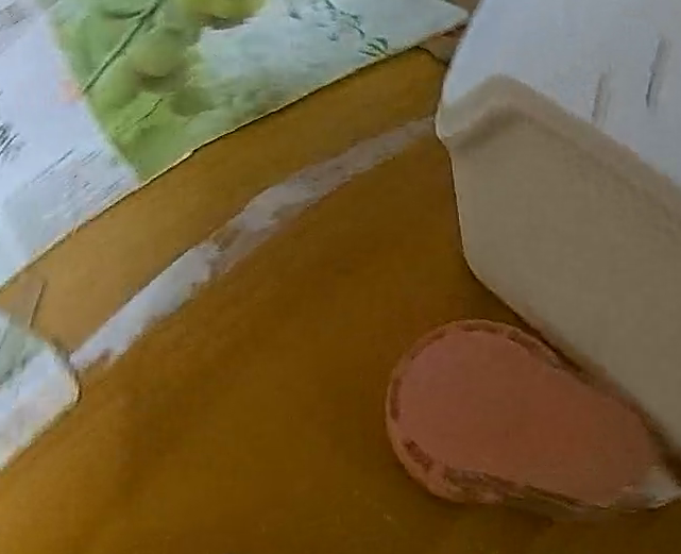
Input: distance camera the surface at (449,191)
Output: The depth is 21.9 cm.
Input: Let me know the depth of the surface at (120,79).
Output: I'd say 24.6 cm.
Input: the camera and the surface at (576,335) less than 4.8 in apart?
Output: no
